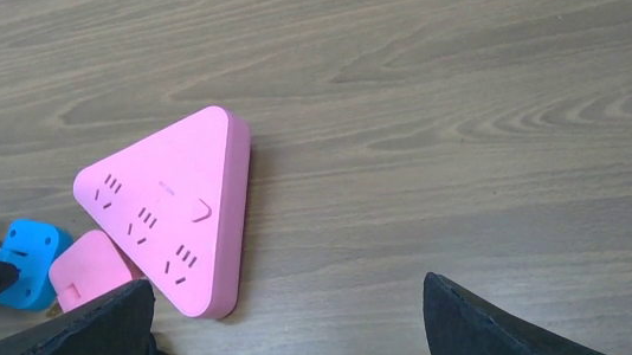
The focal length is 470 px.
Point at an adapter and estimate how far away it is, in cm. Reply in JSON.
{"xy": [165, 197], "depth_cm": 30.4}
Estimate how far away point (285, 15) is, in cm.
37.3
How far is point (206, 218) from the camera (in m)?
0.288
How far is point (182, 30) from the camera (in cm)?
39.8
